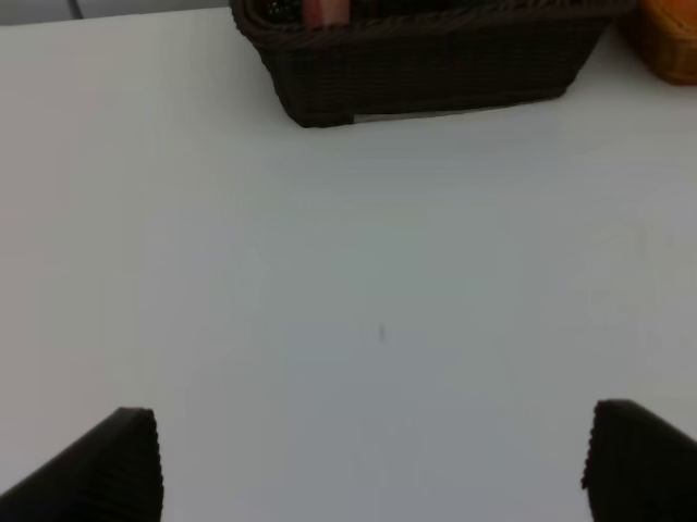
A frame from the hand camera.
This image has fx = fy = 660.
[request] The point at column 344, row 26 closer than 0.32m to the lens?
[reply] No.
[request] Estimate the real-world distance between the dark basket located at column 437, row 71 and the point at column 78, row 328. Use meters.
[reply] 0.311m.
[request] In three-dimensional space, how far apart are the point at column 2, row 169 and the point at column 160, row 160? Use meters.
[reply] 0.114m.
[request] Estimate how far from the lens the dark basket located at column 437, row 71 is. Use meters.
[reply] 0.499m.
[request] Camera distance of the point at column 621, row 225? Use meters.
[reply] 0.483m.
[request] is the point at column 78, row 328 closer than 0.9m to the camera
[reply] Yes.
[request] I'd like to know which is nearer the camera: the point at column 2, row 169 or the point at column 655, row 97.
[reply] The point at column 2, row 169.
